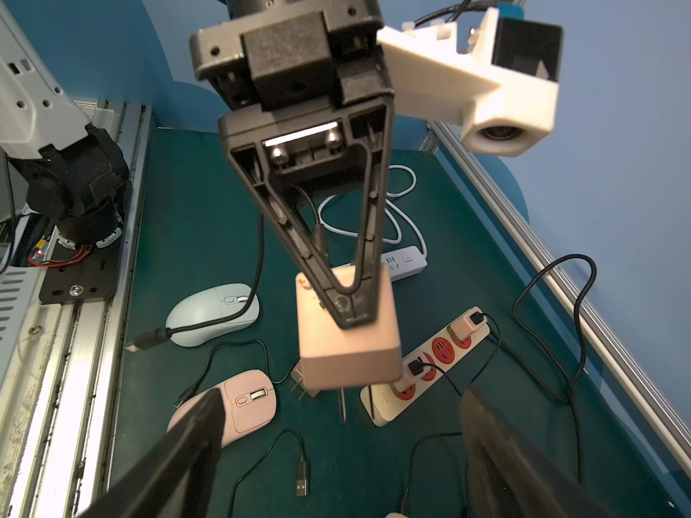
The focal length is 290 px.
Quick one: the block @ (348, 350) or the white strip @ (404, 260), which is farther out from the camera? The white strip.
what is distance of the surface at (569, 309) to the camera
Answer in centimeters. 54.9 cm.
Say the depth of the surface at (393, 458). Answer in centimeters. 37.3 cm.
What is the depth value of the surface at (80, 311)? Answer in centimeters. 34.7 cm.
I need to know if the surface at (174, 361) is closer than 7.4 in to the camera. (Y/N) N.
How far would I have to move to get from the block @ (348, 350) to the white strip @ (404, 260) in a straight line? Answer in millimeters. 447 mm.
